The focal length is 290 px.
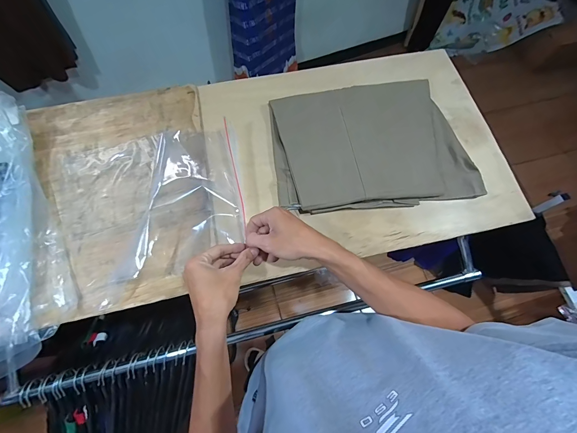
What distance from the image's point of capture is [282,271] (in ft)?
1.588

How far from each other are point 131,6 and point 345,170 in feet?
4.861

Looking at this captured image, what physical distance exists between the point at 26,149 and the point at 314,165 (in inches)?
19.93

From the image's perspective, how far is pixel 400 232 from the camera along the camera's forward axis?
20.06 inches

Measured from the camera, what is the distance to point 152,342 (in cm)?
66.4

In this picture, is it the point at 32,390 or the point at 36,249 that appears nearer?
the point at 36,249

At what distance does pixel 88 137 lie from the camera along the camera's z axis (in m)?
0.552

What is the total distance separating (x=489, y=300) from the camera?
1453 mm

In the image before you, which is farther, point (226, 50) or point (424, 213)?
point (226, 50)

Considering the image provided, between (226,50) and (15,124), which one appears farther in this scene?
(226,50)

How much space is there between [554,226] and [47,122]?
2246mm

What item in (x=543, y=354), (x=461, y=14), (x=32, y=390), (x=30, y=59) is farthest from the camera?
(x=461, y=14)

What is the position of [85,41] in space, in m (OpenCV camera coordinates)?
(-0.939, -0.809, 1.334)

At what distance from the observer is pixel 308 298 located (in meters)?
1.468

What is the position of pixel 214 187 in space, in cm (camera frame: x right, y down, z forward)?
(-13.5, -5.3, 52.5)

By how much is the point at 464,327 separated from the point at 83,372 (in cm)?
69.5

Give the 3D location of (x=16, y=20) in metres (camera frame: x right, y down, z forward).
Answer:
(-0.969, -0.699, 1.029)

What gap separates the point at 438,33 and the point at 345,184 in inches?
82.22

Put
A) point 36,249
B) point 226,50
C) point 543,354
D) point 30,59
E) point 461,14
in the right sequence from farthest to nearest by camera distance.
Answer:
point 461,14 → point 226,50 → point 30,59 → point 36,249 → point 543,354

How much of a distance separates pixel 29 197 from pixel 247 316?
1.088m

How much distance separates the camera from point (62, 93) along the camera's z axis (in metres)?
1.433

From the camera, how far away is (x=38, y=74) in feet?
3.824

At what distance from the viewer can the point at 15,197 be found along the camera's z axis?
484 mm
